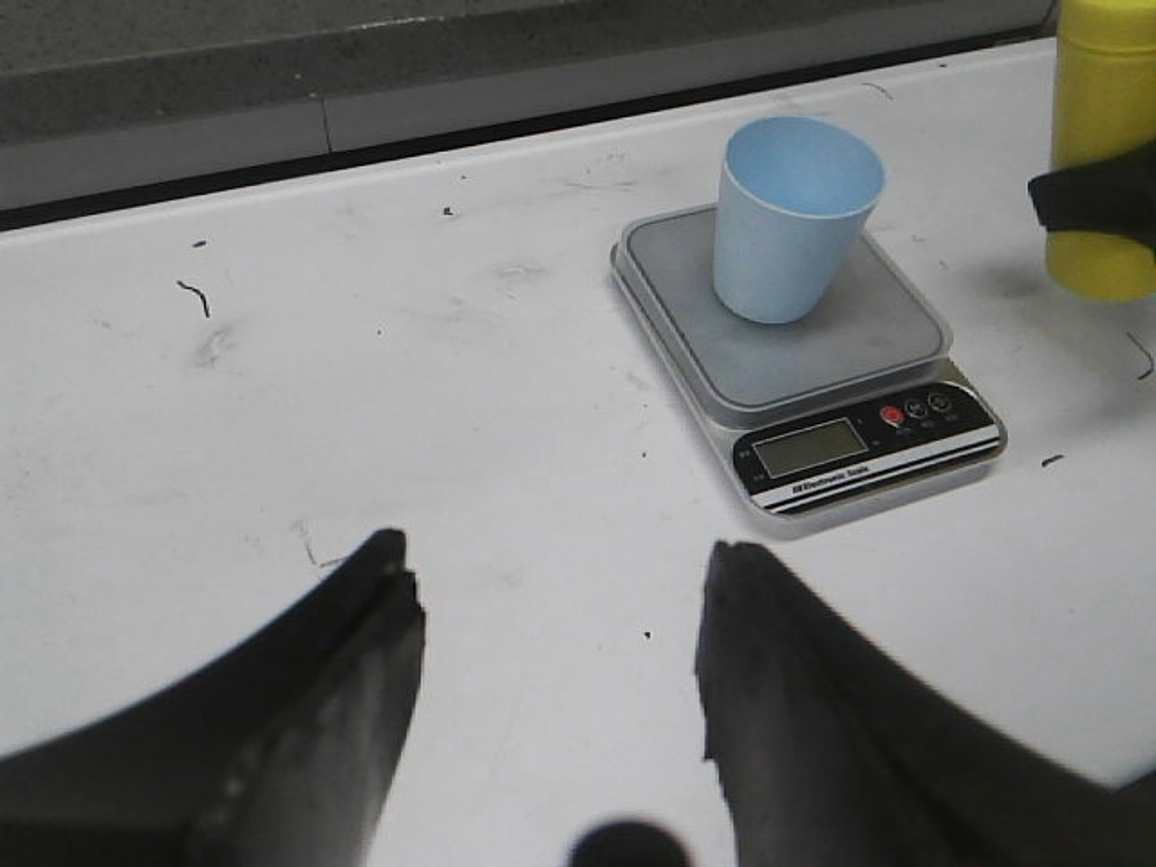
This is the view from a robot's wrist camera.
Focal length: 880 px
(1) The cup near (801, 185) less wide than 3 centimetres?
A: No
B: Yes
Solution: A
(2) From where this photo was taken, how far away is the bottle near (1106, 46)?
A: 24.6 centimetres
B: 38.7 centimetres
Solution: B
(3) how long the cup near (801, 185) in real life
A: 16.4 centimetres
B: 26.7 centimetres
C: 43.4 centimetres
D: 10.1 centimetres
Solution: D
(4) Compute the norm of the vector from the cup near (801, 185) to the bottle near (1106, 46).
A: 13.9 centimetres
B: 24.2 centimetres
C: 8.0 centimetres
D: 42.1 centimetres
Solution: A
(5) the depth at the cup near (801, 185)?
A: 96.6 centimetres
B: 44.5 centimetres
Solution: B
